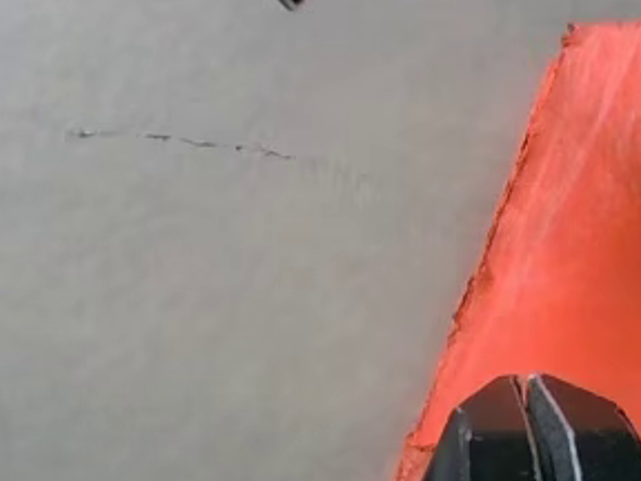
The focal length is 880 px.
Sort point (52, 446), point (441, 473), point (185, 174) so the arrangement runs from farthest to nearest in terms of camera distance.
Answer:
point (185, 174), point (52, 446), point (441, 473)

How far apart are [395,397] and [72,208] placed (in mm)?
53

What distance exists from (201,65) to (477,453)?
0.304ft

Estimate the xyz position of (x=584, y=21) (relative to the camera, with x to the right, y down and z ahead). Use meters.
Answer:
(0.046, -0.039, 0.155)

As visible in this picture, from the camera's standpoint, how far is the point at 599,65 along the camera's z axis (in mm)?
137

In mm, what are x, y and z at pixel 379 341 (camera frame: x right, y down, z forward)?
(8, 14, 120)

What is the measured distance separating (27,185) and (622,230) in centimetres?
8.4

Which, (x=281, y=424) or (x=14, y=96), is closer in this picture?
(x=281, y=424)

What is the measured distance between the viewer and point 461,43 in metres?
0.152

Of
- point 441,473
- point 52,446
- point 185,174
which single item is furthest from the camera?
point 185,174

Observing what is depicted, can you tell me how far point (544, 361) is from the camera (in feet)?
0.358

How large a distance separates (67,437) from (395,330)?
44 mm

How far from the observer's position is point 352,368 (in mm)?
118

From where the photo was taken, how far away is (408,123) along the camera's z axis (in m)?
0.142

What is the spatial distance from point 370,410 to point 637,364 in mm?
35

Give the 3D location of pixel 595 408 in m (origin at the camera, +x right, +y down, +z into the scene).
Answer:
(0.027, 0.017, 0.084)

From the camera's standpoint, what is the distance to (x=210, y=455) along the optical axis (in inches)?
4.35

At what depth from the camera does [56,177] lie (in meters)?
0.135

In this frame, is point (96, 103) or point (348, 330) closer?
point (348, 330)

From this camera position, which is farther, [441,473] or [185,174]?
[185,174]

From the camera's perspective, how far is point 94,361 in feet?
0.387

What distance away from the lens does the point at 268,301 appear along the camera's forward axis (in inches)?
4.86
